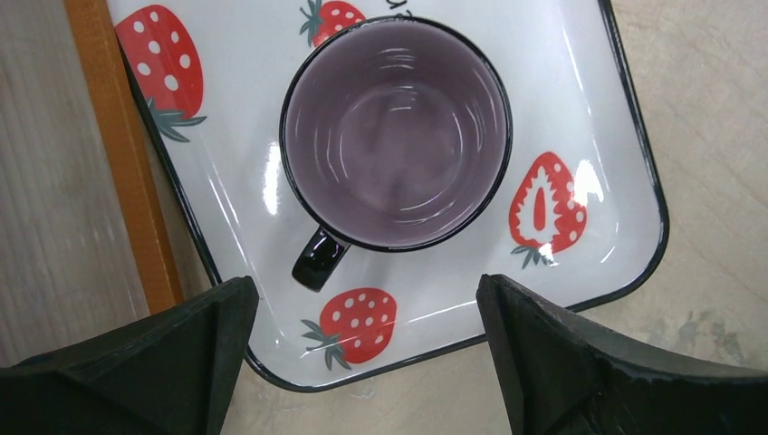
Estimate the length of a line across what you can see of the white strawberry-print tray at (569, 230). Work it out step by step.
True size ≈ 26.6 cm
Edges: (182, 205), (626, 70)
Apparent size = √((626 - 182)² + (205 - 70)²) = 464 px
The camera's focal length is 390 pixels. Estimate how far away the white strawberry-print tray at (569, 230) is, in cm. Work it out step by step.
Depth = focal length · true size / apparent size = 390 · 26.6 / 464 = 22.4 cm
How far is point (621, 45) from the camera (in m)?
0.208
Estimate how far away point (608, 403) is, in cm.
6.9
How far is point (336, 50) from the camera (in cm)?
14.9
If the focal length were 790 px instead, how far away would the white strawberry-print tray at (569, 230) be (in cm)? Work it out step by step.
Depth = focal length · true size / apparent size = 790 · 26.6 / 464 = 45.3 cm
